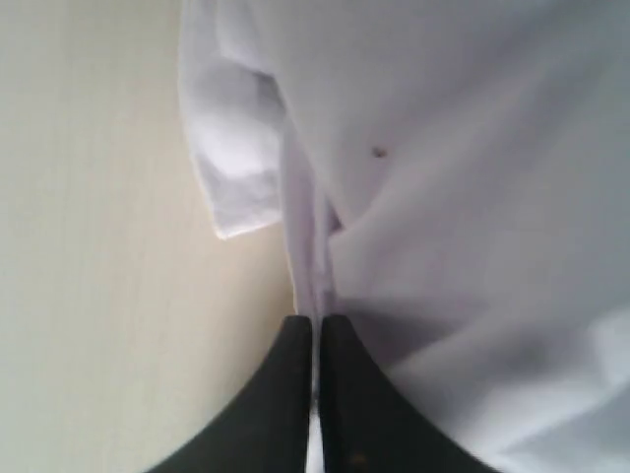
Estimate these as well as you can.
Quick one: depth of the spot at pixel (352, 257)? (in inches) Roughly is fine. Answer in JSON.
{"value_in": 5}
Camera distance of the shirt at pixel (443, 148)? (in inches) Roughly is fine. Answer in JSON.
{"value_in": 5}
What's the z-distance of the spot at pixel (333, 417) from the camera? (in inches) Roughly is fine. Answer in JSON.
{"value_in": 3}
Which one is closer up, the spot at pixel (141, 377) or the spot at pixel (413, 128)? Answer in JSON.
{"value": "spot at pixel (413, 128)"}
depth of the spot at pixel (383, 119)
(in inches) Roughly is fine. Answer in JSON.
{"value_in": 5}
